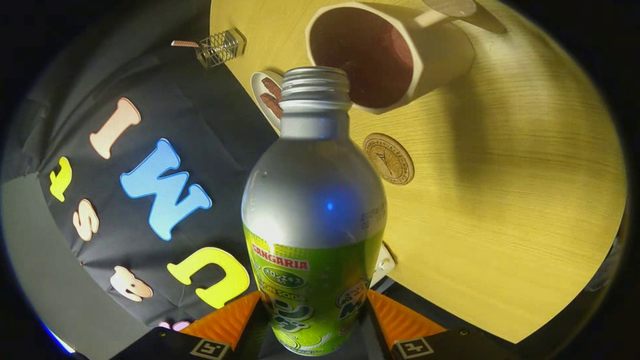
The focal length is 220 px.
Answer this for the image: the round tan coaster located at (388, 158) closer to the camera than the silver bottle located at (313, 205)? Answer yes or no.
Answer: No
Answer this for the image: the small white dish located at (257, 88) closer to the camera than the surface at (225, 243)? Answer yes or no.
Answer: Yes
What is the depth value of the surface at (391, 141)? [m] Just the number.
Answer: 0.310
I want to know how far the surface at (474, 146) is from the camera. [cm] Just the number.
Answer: 19.4
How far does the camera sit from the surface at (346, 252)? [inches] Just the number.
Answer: 3.0
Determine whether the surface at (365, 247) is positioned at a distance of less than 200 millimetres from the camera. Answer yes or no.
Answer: Yes
